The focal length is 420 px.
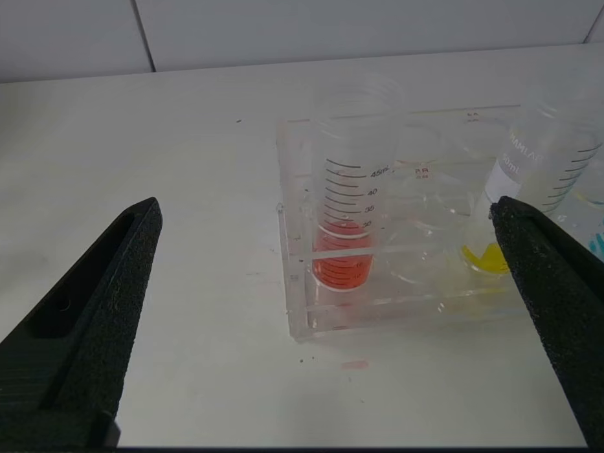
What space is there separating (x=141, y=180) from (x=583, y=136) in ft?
0.833

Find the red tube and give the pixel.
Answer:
(344, 252)

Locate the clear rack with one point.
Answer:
[298,305]

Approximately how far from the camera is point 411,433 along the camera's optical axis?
0.190m

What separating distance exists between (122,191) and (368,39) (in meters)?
0.248

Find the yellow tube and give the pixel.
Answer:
(489, 257)

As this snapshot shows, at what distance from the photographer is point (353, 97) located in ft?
1.147

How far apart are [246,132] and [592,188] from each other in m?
0.246

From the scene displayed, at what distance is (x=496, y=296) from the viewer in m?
0.233

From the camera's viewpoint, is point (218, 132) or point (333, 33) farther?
point (333, 33)

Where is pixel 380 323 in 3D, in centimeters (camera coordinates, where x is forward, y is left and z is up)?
(22.3, -4.2, -5.2)

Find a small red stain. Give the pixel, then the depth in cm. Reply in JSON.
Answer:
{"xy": [355, 365], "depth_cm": 21.0}

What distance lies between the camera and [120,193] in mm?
280

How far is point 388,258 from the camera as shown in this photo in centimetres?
24.4

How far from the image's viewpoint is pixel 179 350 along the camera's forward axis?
213 mm

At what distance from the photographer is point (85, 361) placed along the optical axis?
0.239 ft

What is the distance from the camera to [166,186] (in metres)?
0.285

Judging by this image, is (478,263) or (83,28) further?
(83,28)

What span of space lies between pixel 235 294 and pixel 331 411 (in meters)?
0.080

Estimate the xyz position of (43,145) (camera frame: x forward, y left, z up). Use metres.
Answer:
(0.309, 0.195, 0.061)

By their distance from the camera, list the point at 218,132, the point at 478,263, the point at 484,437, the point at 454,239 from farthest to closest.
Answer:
the point at 218,132 > the point at 454,239 > the point at 478,263 > the point at 484,437
